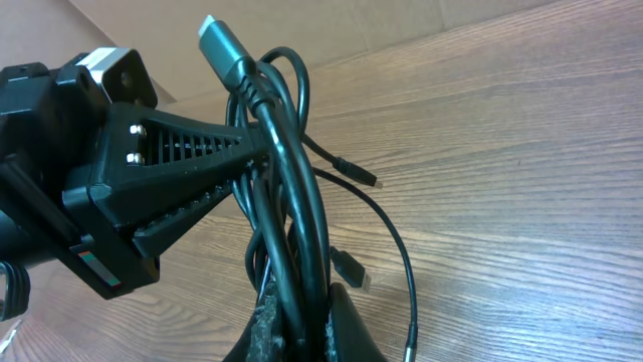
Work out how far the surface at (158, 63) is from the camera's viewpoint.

around 35.1 in

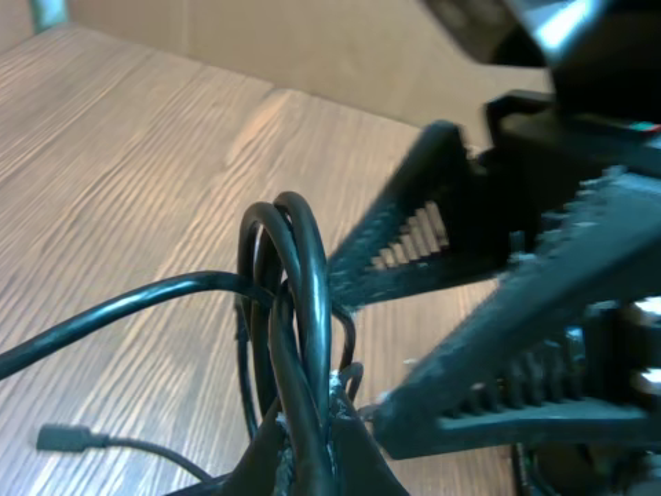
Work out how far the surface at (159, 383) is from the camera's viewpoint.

around 14.8 in

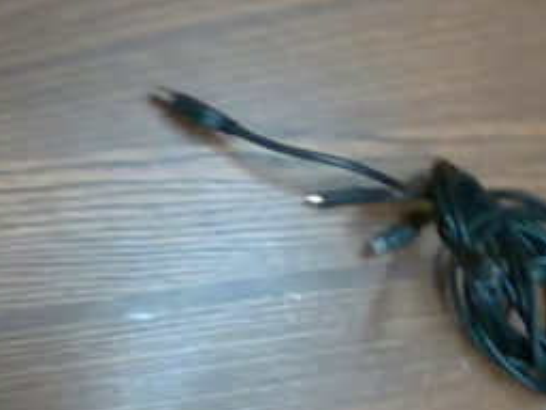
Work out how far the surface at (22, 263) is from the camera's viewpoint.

around 12.8 in

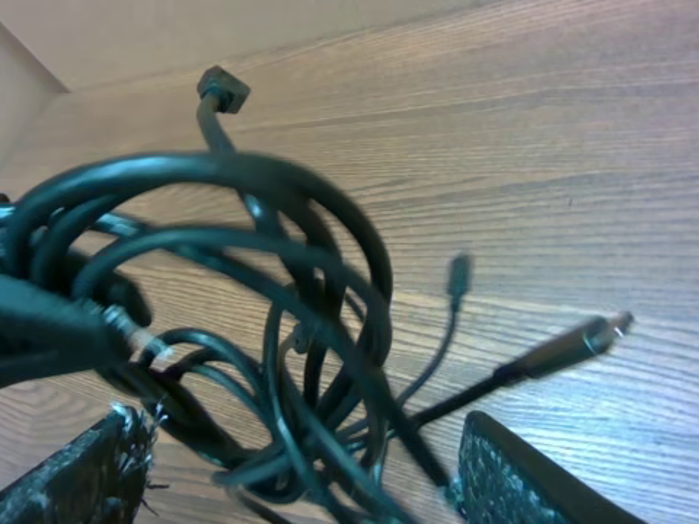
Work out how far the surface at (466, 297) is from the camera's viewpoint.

around 15.0 in

